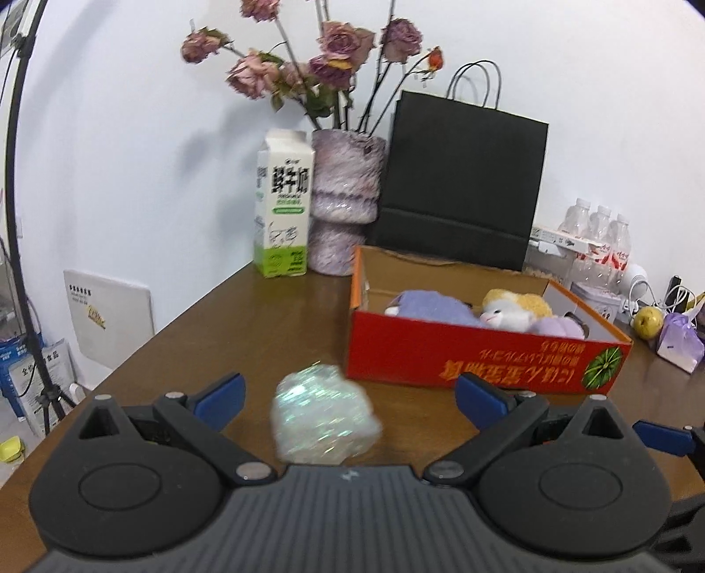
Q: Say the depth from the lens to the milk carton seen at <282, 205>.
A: 0.485m
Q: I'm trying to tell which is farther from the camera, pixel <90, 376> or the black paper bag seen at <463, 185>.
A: Pixel <90, 376>
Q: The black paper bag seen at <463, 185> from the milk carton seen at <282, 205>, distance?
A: 0.288m
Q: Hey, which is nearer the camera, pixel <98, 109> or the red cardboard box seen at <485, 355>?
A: The red cardboard box seen at <485, 355>
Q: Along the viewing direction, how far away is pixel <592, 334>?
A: 0.354m
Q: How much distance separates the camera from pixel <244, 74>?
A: 0.346m
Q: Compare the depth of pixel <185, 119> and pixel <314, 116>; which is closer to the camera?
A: Pixel <314, 116>
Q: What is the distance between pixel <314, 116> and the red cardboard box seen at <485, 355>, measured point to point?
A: 0.427m
